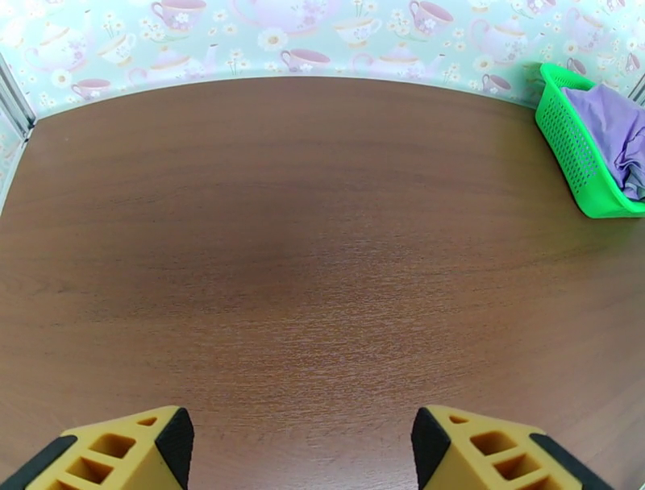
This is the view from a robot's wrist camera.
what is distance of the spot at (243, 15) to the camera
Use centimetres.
33.0 centimetres

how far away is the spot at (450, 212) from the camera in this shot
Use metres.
0.329 metres

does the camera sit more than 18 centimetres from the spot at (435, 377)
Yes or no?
Yes

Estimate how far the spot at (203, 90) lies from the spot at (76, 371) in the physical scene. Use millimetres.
347 millimetres

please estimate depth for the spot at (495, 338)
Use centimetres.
28.0 centimetres

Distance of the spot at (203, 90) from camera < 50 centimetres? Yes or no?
Yes

